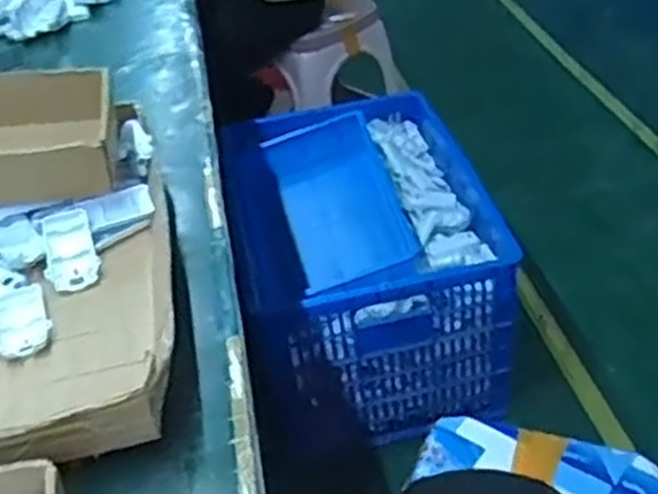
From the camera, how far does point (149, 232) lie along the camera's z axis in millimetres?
857

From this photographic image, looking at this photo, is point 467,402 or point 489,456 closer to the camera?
point 489,456

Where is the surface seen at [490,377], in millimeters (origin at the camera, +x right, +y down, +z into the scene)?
(304, 245, 1464)

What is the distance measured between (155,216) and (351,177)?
0.777 meters

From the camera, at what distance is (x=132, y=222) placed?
34.25 inches

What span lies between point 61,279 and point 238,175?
32.58 inches

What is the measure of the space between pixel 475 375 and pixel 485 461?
596mm

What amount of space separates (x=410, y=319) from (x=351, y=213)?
1.102 ft

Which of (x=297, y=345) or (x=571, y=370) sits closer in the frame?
(x=297, y=345)

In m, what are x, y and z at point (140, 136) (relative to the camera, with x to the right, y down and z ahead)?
(-0.228, -0.134, 0.971)

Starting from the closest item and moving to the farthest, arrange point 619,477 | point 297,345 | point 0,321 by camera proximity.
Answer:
point 0,321
point 619,477
point 297,345

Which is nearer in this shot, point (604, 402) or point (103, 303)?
point (103, 303)

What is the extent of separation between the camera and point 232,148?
5.575 feet

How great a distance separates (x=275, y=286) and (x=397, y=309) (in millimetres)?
213

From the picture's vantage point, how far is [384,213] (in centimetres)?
156.6

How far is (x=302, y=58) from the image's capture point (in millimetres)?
1901

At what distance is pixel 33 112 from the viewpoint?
96.2 cm

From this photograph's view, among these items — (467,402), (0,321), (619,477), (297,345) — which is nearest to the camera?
(0,321)

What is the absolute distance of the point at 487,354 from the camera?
142.6 centimetres

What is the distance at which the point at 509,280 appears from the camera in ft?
4.259

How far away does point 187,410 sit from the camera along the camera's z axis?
677mm

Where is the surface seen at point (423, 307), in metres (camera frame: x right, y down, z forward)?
(0.161, 0.103, 1.340)

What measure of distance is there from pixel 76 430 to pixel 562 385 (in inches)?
46.35
